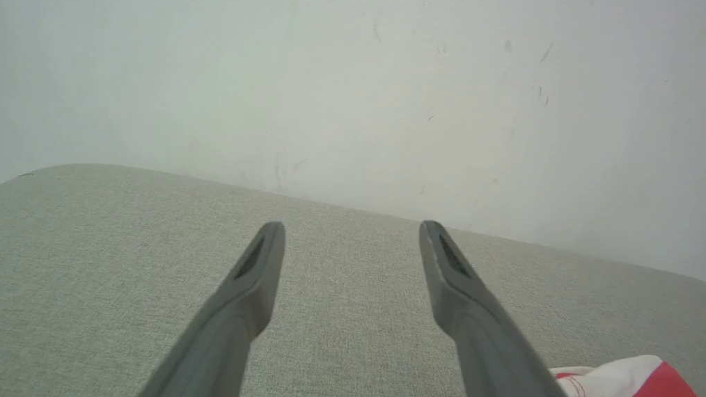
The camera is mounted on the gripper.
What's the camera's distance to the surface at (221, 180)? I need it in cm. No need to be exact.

About 63 cm from the camera.

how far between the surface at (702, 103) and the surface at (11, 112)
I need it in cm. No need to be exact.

Around 118 cm, point to point.

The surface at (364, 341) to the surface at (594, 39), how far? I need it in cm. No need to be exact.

It comes to 57 cm.

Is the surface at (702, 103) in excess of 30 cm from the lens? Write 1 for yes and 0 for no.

1

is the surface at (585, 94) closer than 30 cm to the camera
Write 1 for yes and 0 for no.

0

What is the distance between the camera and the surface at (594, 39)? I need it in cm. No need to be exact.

Maybe 51 cm.

